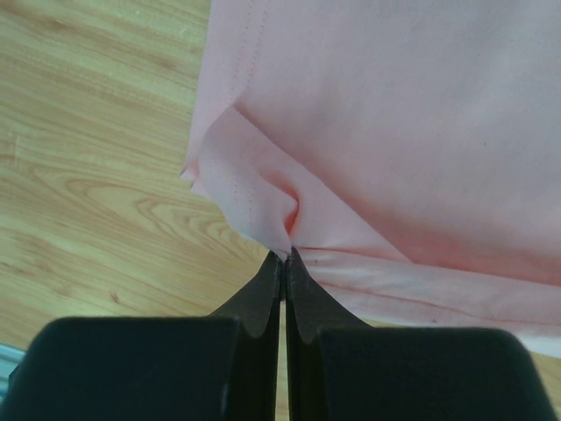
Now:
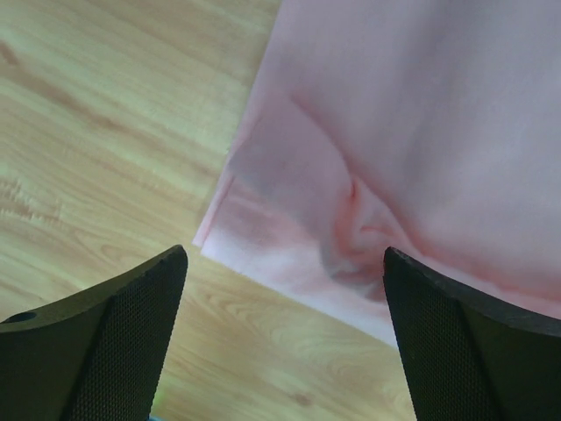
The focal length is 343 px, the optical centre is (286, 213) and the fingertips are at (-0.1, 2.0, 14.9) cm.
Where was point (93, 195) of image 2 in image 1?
[49, 118]
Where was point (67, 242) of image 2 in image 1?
[26, 184]
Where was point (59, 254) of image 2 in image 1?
[20, 202]
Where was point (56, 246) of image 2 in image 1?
[16, 193]
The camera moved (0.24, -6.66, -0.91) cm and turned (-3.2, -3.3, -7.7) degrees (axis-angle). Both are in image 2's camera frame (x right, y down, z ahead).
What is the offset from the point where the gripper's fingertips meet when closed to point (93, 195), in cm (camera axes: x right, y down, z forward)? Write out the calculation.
Match in image 1: (49, 118)
Lens distortion: small
With the camera's turn undone = (49, 118) rotated by (3.2, 3.3, 7.7) degrees = (88, 72)
Parallax in y = 72 − 195 = -123 px
Pixels from centre = 72 − 213 = -141 px
Depth = (focal length × move down − pixels from centre × move ahead) / parallax = (343 × (-6.66) − (-141) × (-0.91)) / (-123) = (-2284.38 − 128.31) / (-123) = -2412.69 / (-123) = 19.6 cm
Right of the camera ≈ -11.2 cm
Down from the camera ≈ -1.0 cm
From the fingertips = (right, down, depth) − fingertips = (-11.2, -1.0, 19.6) − (-0.1, 2.0, 14.9) = (-11.1, -3.0, 4.7) cm
Between the fingers? no
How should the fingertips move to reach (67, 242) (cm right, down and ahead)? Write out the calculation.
Match in image 1: (26, 184)
Lens distortion: small
With the camera's turn undone = (26, 184) rotated by (3.2, 3.3, 7.7) degrees = (61, 134)
Parallax in y = 134 − 242 = -108 px
Pixels from centre = 134 − 213 = -79 px
Depth = (focal length × move down − pixels from centre × move ahead) / parallax = (343 × (-6.66) − (-79) × (-0.91)) / (-108) = (-2284.38 − 71.89) / (-108) = -2356.27 / (-108) = 21.8 cm
Right of the camera ≈ -14.1 cm
Down from the camera ≈ 1.9 cm
From the fingertips = (right, down, depth) − fingertips = (-14.1, 1.9, 21.8) − (-0.1, 2.0, 14.9) = (-14.0, -0.1, 6.9) cm
Between the fingers? no
